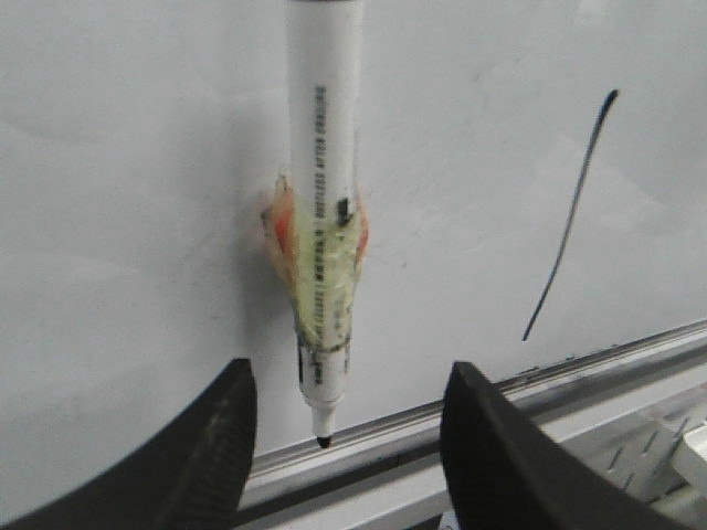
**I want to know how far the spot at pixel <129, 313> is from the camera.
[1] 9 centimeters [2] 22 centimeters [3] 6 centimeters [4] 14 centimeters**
4

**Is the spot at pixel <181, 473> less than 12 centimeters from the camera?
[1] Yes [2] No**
1

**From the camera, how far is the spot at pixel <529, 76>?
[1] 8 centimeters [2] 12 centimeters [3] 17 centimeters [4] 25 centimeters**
3

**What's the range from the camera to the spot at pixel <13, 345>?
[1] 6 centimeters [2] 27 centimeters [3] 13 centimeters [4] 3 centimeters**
3

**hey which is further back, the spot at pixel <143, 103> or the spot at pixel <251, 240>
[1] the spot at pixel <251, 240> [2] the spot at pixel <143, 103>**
1

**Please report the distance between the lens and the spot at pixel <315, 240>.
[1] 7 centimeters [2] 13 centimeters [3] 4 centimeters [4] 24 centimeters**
2

